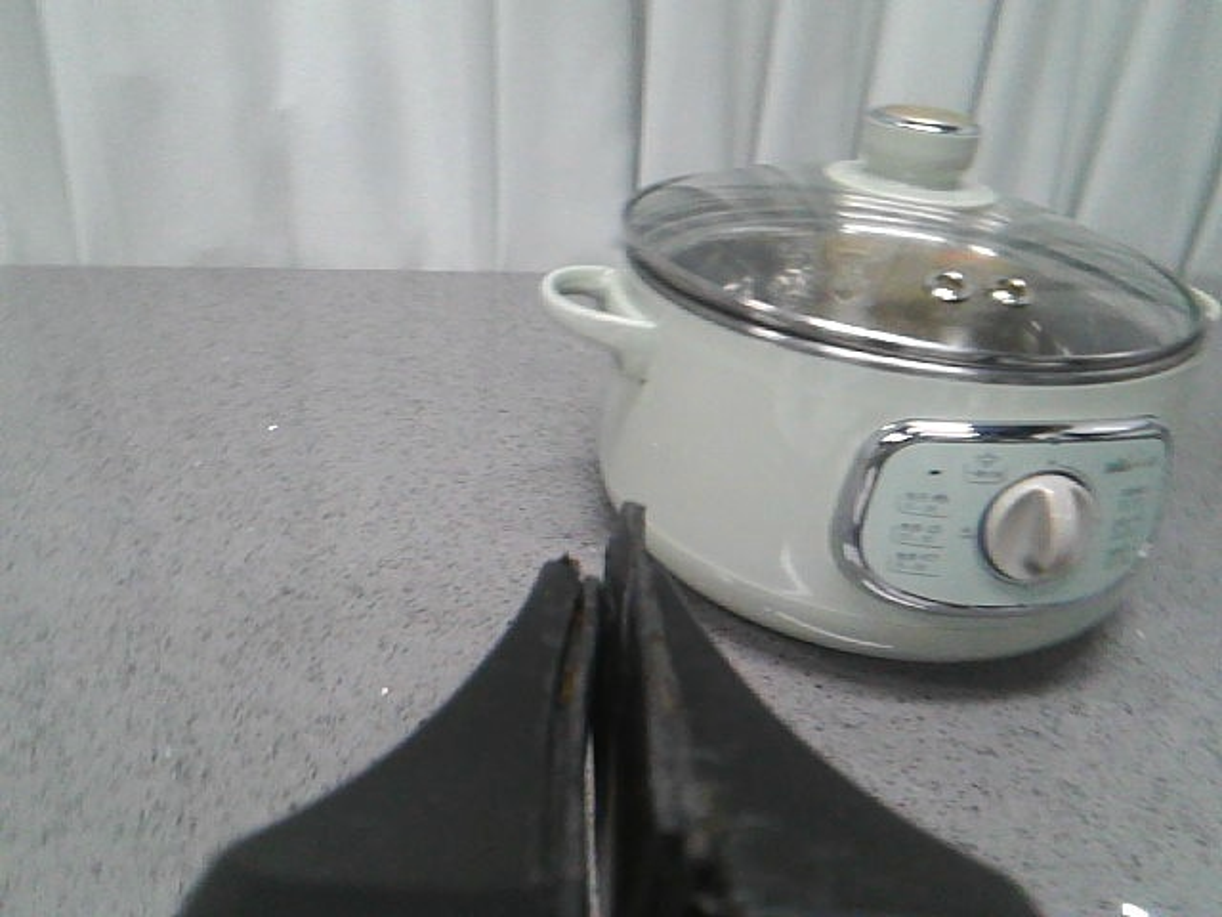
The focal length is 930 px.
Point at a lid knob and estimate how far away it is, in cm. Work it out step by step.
Pixel: (913, 144)
Edges: (861, 136), (972, 154)
Apparent size = sqrt((972 - 861)^2 + (154 - 136)^2) = 112 px
Physical size ≈ 4.4 cm
Distance from the camera = focal length * physical size / apparent size = 930 * 4.4 / 112 = 36.5 cm
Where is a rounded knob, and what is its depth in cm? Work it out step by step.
Pixel: (1037, 530)
Edges: (982, 527), (1093, 527)
Apparent size = 1093 - 982 = 111 px
Physical size ≈ 3.9 cm
Distance from the camera = focal length * physical size / apparent size = 930 * 3.9 / 111 = 32.7 cm
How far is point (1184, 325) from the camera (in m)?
0.348
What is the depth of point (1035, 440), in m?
0.307
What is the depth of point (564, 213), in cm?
76.6
